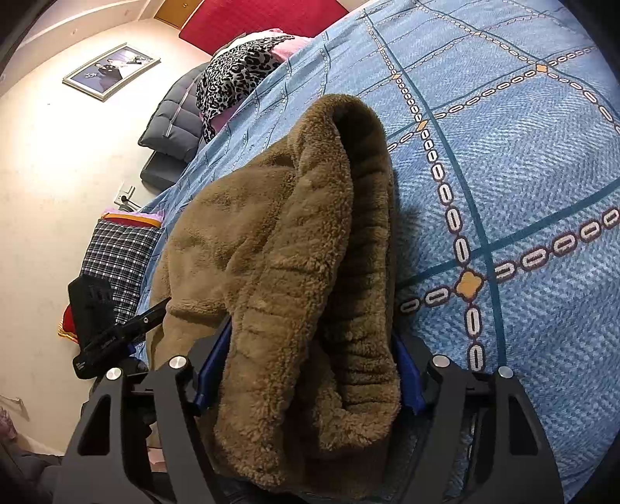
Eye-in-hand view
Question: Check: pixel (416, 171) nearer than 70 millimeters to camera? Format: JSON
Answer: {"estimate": false}

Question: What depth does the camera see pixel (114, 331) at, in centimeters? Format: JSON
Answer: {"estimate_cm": 16.3}

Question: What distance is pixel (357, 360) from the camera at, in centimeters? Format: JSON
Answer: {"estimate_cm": 8.1}

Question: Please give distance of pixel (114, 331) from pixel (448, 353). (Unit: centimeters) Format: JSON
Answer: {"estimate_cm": 26.0}

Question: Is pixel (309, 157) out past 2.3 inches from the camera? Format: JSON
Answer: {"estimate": true}

